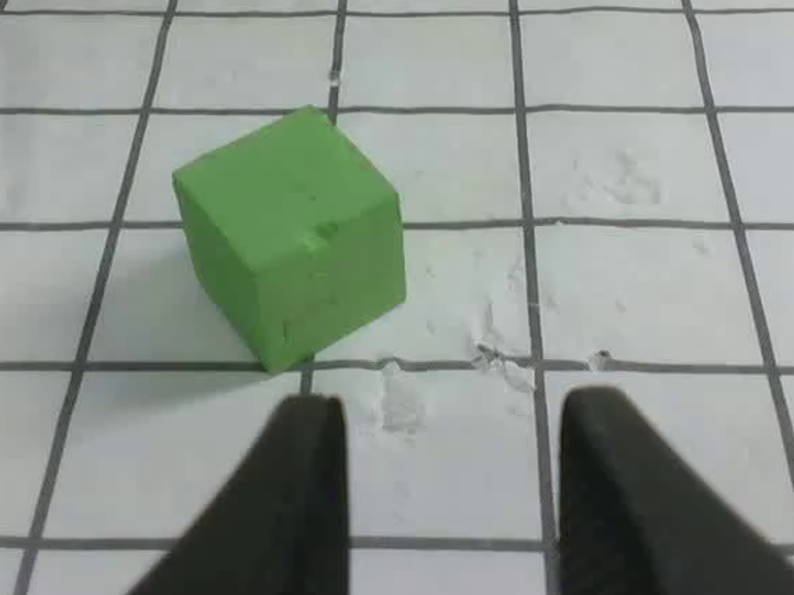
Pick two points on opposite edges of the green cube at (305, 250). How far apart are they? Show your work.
Actual span: about 4.7 cm
Opposite edges: (238, 138), (354, 332)
Span in pixels = sqrt((354 - 238)^2 + (332 - 138)^2) = 226 px
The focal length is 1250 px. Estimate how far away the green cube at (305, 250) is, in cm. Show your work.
Depth = focal length * actual span / span in pixels = 1250 * 4.7 / 226 = 26.0 cm
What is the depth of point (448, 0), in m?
0.346
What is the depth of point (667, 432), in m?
0.246
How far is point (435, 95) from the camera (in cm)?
31.9
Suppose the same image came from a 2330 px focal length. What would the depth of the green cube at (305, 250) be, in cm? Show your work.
Depth = focal length * actual span / span in pixels = 2330 * 4.7 / 226 = 48.5 cm
